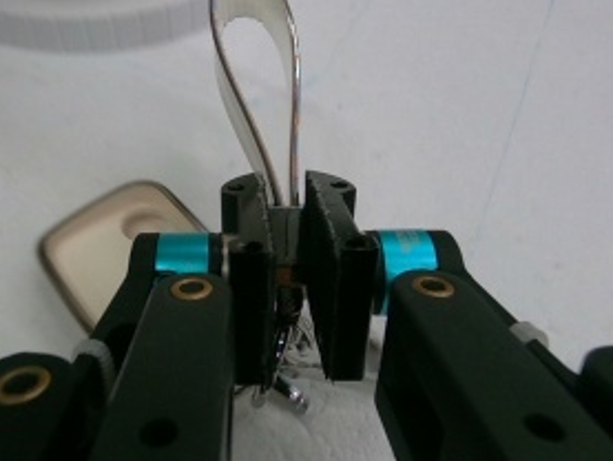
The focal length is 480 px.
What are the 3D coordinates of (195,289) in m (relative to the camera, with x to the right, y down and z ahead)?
(-0.018, 0.009, 0.076)

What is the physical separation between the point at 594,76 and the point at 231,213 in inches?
6.87

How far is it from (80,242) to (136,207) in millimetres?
17

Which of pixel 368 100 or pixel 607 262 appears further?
pixel 368 100

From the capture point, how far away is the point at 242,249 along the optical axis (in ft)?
0.283

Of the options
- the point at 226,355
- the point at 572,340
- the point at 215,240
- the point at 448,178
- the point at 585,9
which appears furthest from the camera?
the point at 585,9

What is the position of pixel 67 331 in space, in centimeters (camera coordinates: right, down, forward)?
(-6.3, 2.7, 12.0)

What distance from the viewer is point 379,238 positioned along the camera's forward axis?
9.2 cm

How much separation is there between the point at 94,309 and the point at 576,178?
0.527 ft

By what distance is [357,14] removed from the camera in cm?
20.9

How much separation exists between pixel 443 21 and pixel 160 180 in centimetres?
14.3

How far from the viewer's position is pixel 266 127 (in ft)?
0.550

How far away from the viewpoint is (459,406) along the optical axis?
0.057 metres

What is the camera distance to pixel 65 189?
142 mm

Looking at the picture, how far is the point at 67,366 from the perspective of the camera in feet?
0.186

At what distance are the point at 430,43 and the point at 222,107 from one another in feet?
0.305

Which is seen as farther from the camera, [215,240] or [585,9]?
[585,9]

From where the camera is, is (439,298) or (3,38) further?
(3,38)

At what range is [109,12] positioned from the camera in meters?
0.170

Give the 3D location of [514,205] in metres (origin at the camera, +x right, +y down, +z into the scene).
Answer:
(0.066, -0.008, 0.166)

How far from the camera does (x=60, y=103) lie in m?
0.161

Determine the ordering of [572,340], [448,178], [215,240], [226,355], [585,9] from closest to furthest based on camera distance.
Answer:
[226,355]
[215,240]
[572,340]
[448,178]
[585,9]

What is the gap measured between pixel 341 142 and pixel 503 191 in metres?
0.055
